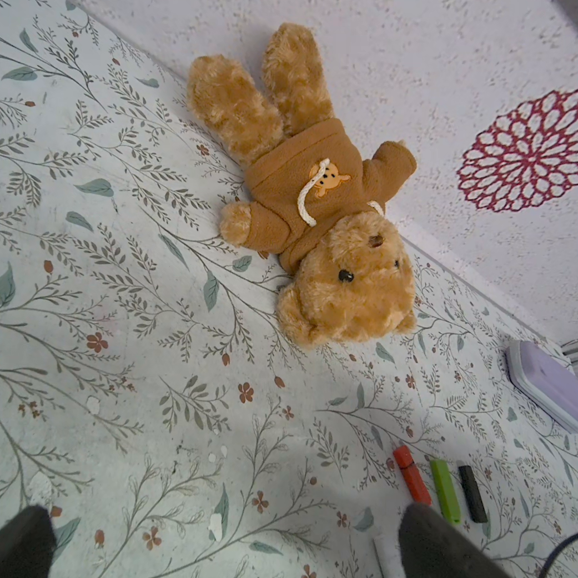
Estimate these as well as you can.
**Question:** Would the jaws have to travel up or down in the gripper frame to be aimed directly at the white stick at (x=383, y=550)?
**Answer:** down

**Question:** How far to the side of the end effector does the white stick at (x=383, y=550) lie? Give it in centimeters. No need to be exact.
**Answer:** 13 to the right

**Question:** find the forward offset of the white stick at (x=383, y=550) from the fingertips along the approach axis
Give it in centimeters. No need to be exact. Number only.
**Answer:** 14

